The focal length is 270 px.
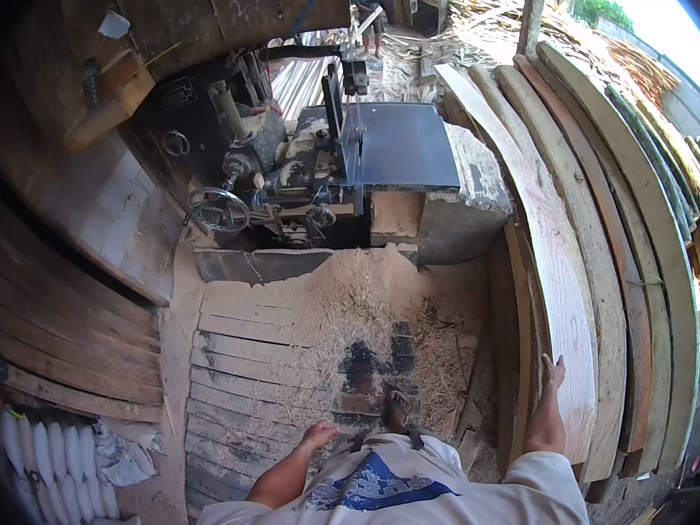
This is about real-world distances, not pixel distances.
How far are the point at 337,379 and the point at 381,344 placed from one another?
0.324 meters

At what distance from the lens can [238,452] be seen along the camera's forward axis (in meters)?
1.226

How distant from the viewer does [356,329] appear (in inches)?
60.38

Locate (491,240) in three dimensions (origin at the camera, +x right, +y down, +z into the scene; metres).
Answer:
(0.740, -0.115, 1.275)

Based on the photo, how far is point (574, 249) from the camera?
90.2 centimetres

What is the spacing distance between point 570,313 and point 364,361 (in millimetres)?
1098

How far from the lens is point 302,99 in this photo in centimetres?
282.3

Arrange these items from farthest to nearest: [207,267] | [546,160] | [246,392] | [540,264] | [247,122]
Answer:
[207,267] > [246,392] > [546,160] > [247,122] > [540,264]

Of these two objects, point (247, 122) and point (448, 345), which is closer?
point (247, 122)

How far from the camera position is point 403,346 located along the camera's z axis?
146.1cm

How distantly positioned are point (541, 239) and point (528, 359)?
1.627 feet

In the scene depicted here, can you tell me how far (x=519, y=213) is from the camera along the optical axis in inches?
40.72

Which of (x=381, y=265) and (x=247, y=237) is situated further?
(x=247, y=237)

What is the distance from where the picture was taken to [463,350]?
1396 mm

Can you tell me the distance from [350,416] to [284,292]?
2.817ft

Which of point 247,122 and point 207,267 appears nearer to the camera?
point 247,122

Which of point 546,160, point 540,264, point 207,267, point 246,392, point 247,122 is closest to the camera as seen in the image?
point 540,264

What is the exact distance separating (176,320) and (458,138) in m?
2.207

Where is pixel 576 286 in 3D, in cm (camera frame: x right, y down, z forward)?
(88.4, 9.3, 77.1)

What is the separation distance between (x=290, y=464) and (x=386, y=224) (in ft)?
3.734

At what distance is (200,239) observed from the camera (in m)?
1.461

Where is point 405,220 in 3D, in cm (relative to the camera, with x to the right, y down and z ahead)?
(28.1, -21.4, 134.4)

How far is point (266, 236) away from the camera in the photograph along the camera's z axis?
1787 mm
